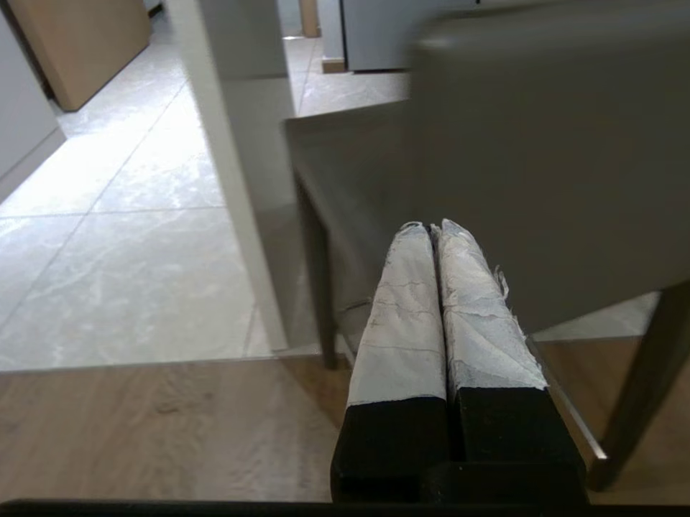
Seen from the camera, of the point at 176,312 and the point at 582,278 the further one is the point at 176,312.
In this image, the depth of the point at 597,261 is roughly 0.341 m.
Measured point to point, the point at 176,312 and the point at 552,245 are 1.031 m apart.
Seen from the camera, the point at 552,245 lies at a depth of 0.311 m.
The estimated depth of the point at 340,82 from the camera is 2.244 m.
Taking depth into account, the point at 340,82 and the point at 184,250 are 1.276 m apart.
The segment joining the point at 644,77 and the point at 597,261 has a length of 0.145 m.
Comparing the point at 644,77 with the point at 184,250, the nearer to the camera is the point at 644,77.
